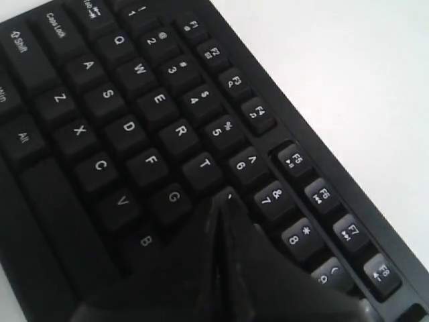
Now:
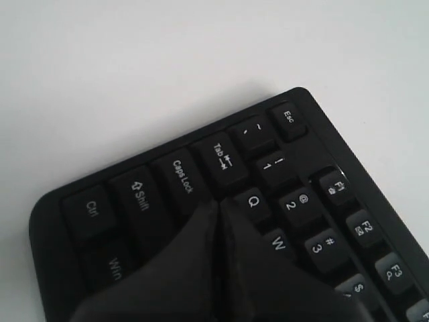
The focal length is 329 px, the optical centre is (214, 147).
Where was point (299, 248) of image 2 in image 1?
[159, 72]
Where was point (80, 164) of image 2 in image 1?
out of view
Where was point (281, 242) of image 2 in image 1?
[142, 68]
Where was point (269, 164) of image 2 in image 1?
[134, 12]
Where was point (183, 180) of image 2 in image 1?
[56, 28]
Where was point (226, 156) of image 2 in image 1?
[95, 8]
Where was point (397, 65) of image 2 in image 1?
out of view
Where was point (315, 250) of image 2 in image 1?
[170, 71]
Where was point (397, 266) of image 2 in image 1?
[238, 78]
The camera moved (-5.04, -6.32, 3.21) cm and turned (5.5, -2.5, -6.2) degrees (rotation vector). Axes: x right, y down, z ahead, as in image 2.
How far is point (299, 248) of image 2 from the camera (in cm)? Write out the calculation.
Same point in image 1: (159, 72)
Lens distortion: small
Without the rotation = (159, 72) rotated by (-5.5, 2.5, 6.2) degrees = (181, 100)
Shift in y = 100 - 248 = -148 px
Pixels from centre = 100 - 147 = -47 px
Depth = (focal length × move down - pixels from centre × move ahead) / shift = (329 × (-6.32) - (-47) × 3.21) / (-148) = (-2079.28 - (-150.87)) / (-148) = -1928.41 / (-148) = 13.0 cm
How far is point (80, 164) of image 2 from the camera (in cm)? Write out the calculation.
Same point in image 1: out of view, so can't triangulate
Depth by eye ≈ 15.8 cm
